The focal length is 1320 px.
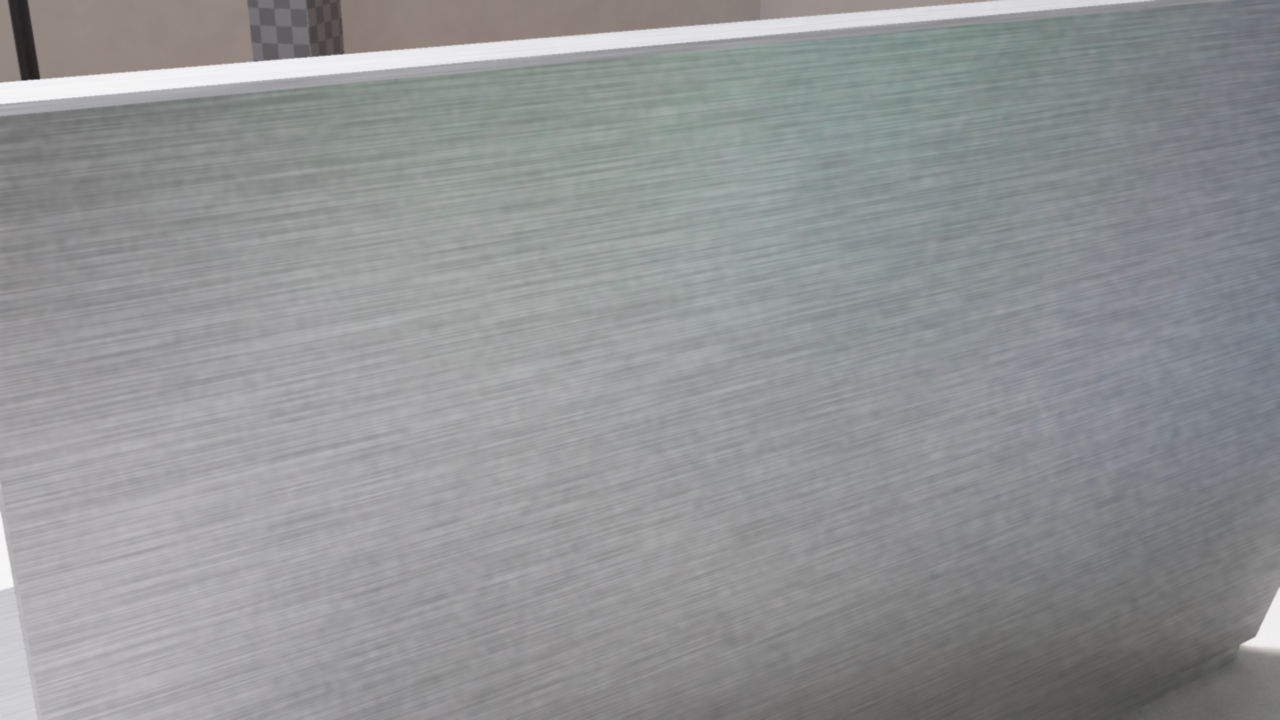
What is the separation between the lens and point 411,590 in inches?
8.12

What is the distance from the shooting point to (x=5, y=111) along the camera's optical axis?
0.14m

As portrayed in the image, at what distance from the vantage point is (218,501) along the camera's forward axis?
17.8cm

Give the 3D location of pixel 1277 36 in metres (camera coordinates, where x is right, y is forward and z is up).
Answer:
(0.124, 0.256, 0.063)

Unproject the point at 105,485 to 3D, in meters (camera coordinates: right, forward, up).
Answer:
(-0.068, 0.168, -0.016)

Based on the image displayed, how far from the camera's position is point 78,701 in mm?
183

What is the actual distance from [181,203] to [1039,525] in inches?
8.53

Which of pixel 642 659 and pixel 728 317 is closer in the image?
pixel 728 317

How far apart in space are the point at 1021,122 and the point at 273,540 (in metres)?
0.14

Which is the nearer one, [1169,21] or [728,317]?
[728,317]

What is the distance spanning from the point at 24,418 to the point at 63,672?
4.2 centimetres

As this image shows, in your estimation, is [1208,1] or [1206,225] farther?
[1206,225]

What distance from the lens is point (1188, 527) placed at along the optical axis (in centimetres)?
34.8

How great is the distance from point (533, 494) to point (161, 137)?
0.09 m

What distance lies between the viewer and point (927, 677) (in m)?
0.31

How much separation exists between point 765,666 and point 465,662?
0.249 ft

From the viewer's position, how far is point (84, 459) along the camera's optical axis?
164mm

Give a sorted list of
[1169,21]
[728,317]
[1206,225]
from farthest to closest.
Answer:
1. [1206,225]
2. [1169,21]
3. [728,317]

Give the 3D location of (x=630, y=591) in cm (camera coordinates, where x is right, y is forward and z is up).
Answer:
(-0.2, 23.6, -4.1)

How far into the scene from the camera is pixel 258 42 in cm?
187.8

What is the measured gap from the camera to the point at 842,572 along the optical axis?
0.885ft

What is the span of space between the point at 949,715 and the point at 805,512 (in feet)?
0.35

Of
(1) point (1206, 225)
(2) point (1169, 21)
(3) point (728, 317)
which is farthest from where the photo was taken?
(1) point (1206, 225)
